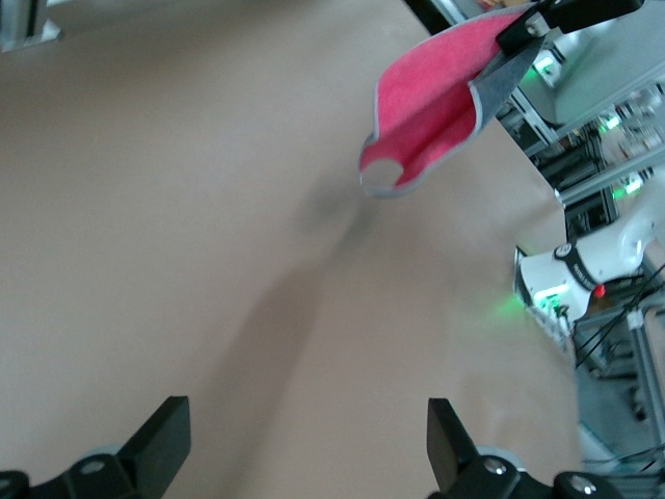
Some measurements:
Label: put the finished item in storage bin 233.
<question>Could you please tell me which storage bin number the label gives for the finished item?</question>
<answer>The finished item should go in storage bin 233.</answer>
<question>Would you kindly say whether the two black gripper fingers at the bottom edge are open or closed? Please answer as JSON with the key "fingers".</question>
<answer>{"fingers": "open"}</answer>
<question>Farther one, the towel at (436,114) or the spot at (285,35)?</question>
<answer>the spot at (285,35)</answer>
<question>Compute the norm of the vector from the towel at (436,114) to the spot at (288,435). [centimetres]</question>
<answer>around 40.8 cm</answer>
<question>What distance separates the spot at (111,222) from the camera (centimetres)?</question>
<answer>around 43.2 cm</answer>
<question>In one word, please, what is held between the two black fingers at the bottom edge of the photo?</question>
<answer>Nothing</answer>
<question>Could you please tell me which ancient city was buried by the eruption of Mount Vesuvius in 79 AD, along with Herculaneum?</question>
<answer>Pompeii</answer>
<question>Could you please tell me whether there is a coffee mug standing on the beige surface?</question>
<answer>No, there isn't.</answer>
